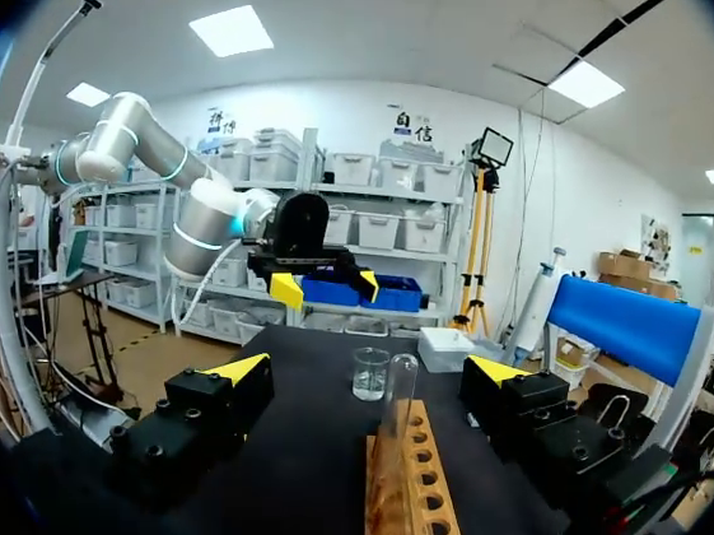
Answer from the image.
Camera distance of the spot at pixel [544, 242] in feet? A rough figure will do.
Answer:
about 8 feet
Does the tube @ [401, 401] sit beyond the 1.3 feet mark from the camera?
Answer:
nope
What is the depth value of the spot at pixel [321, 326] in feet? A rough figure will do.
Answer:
about 7 feet
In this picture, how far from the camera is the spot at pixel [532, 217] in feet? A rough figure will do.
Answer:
about 8 feet
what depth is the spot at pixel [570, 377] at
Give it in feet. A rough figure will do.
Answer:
about 5 feet
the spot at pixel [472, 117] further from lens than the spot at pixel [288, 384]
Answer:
yep
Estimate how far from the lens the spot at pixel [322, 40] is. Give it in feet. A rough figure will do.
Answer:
about 5 feet
